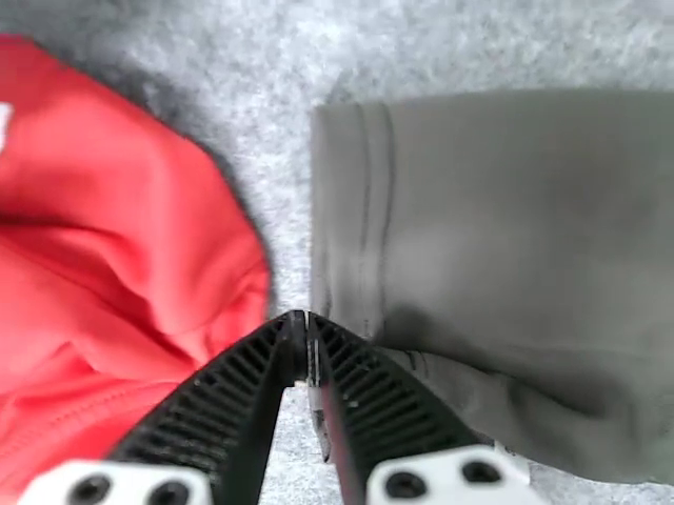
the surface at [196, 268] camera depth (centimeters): 13.6
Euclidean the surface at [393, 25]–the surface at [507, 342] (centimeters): 11.1
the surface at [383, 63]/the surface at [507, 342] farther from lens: surface at [507, 342]
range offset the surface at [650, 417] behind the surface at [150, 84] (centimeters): 4.6
